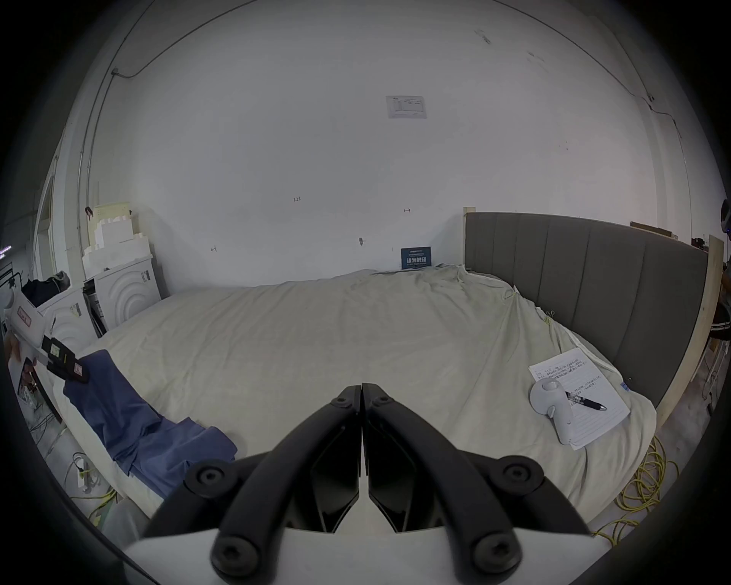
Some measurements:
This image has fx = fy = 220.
> Where along the depth axis is point (228, 226), counting from the camera? Measure in mm. Answer in a sentence.
Point (228, 226) sits about 1145 millimeters away.
> Where along the depth axis is point (465, 226), counting from the camera? Measure in mm. Answer in a sentence.
Point (465, 226) sits about 1059 millimeters away.
> Where along the depth axis is point (405, 197), counting from the camera? Measure in mm. Answer in a sentence.
Point (405, 197) sits about 1114 millimeters away.
